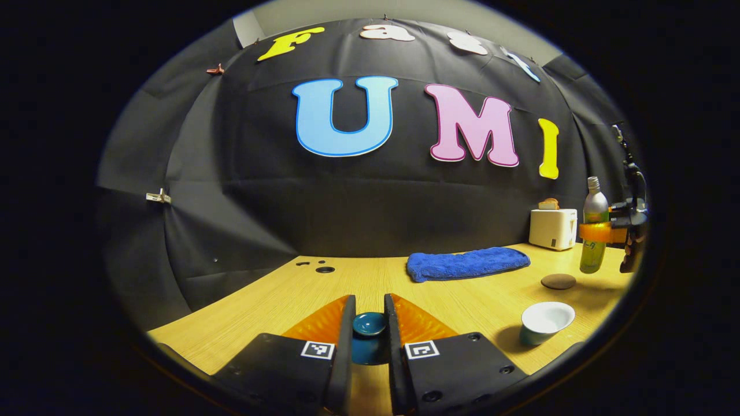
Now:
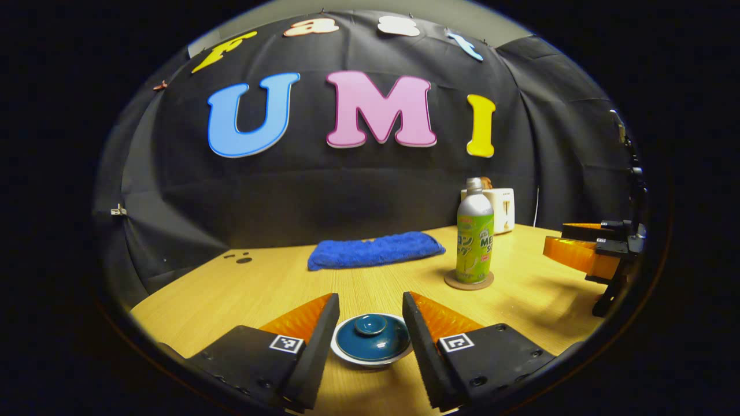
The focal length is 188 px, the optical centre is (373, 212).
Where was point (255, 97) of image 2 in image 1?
[350, 96]
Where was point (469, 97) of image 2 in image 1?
[540, 120]
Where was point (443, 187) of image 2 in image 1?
[517, 206]
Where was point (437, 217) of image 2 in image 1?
[510, 235]
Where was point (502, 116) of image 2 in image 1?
[563, 139]
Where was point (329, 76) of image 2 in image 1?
[427, 87]
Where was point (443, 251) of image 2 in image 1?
[529, 263]
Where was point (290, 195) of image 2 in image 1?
[388, 204]
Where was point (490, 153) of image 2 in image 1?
[556, 176]
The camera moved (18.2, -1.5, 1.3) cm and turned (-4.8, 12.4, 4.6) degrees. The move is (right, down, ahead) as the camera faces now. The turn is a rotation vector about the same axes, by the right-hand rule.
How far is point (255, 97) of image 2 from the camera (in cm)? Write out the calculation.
In image 1: (350, 96)
Lens distortion: too large to triangulate
Estimated depth ≈ 39.7 cm
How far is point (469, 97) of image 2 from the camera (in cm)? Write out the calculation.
In image 1: (540, 120)
Lens distortion: too large to triangulate
Estimated depth ≈ 54.9 cm
